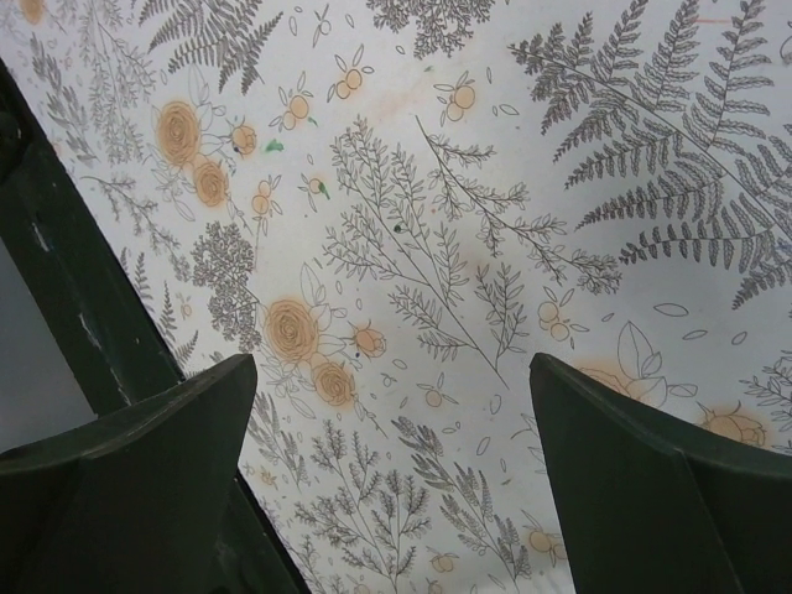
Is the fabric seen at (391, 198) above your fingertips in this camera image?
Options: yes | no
yes
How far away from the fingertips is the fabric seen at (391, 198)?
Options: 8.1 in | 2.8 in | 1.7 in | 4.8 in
4.8 in
